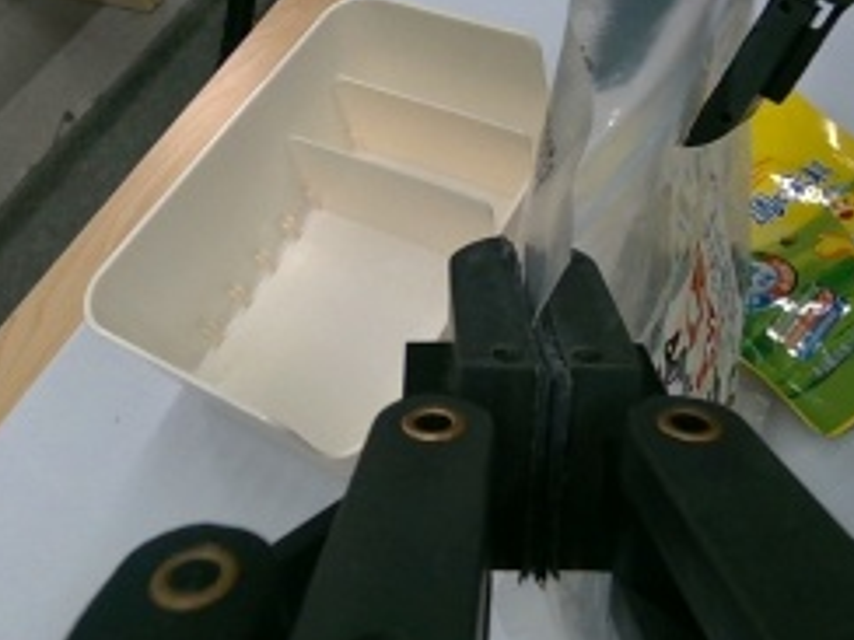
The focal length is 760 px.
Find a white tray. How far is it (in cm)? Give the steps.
Pixel: (271, 285)
Opposite edges: (210, 389), (461, 22)
Size in pixels = sqrt((461 - 210)^2 + (389 - 22)^2) = 445 px
Real size: about 23.5 cm
Distance = focal length * real size / size in pixels = 760 * 23.5 / 445 = 40.1 cm
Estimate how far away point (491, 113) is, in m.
0.440
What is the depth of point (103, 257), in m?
0.494
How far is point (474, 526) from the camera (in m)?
0.059
